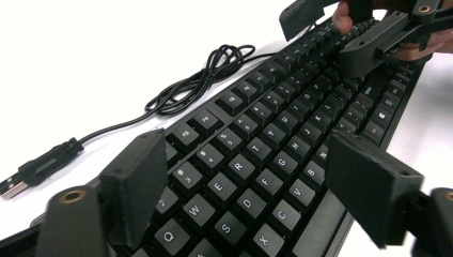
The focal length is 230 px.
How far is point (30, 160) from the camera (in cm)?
14.2
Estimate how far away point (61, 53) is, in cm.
21.2
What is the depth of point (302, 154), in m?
0.16
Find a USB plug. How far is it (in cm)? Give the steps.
Location: (38, 168)
Opposite edges: (34, 159), (46, 177)
Size in pixels = √((46 - 34)² + (177 - 159)²) = 22 px
True size ≈ 1.3 cm
Depth = focal length × true size / size in pixels = 230 × 1.3 / 22 = 13.6 cm
